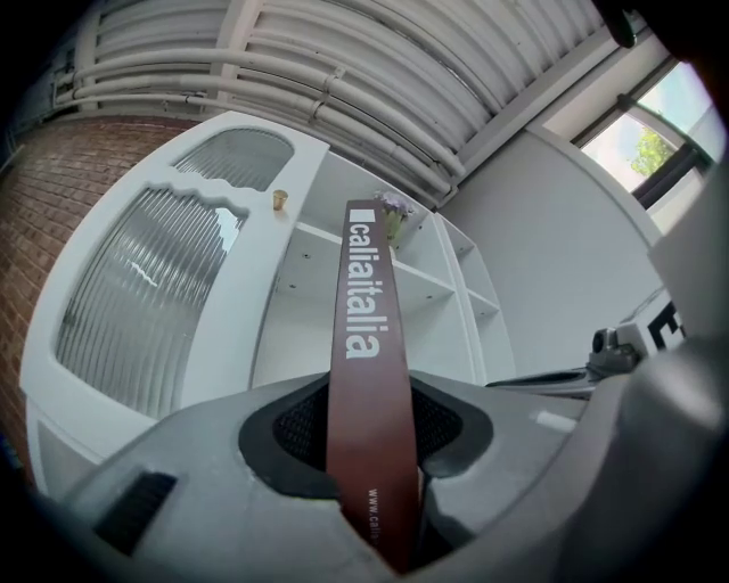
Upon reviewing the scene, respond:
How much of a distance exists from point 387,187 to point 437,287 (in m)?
0.339

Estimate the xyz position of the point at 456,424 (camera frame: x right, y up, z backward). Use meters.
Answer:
(0.035, -0.053, -0.052)

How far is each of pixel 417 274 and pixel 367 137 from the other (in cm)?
95.4

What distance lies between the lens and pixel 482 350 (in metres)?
0.537

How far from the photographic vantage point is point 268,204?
0.204 metres

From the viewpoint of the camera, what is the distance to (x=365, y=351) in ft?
0.276

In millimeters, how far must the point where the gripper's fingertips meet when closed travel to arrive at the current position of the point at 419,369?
385

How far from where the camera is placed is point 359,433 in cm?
6.6

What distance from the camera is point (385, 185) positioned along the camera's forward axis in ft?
1.560

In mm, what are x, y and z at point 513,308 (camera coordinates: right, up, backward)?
(791, -104, -753)

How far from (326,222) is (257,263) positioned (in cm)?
46.2

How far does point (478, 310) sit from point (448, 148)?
55.33 inches

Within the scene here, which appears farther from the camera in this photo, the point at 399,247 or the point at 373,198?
the point at 399,247

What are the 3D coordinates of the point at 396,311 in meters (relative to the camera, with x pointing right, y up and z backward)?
(0.018, -0.013, -0.097)

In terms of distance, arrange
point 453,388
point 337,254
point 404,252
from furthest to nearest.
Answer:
point 404,252 > point 337,254 > point 453,388

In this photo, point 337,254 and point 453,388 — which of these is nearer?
point 453,388

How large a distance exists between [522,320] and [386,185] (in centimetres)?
91.0

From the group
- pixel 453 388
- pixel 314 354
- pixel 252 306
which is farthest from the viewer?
pixel 314 354

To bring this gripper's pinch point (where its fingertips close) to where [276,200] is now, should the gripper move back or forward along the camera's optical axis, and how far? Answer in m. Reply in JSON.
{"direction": "forward", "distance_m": 0.087}

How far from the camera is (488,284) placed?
592 millimetres

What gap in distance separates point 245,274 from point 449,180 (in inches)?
56.28

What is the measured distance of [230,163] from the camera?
0.681ft

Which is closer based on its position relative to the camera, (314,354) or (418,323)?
(314,354)

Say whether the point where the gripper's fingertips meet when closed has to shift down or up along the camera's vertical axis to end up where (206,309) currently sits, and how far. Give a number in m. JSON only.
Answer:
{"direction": "up", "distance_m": 0.034}

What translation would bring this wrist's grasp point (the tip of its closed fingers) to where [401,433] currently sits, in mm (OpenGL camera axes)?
(9, -15, 44)

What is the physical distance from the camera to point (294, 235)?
246 millimetres

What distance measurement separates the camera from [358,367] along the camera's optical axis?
0.080 metres
